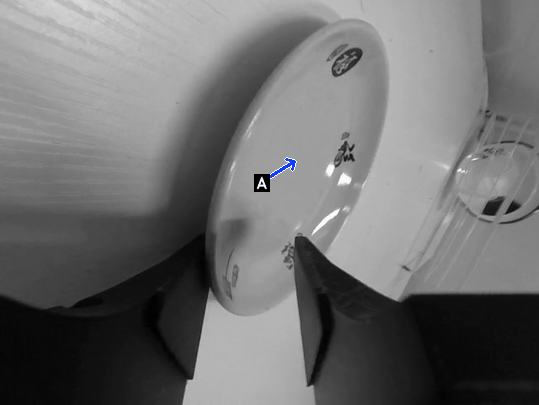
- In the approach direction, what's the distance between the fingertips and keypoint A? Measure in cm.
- 4.7 cm
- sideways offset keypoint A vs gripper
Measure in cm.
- 2.1 cm to the right
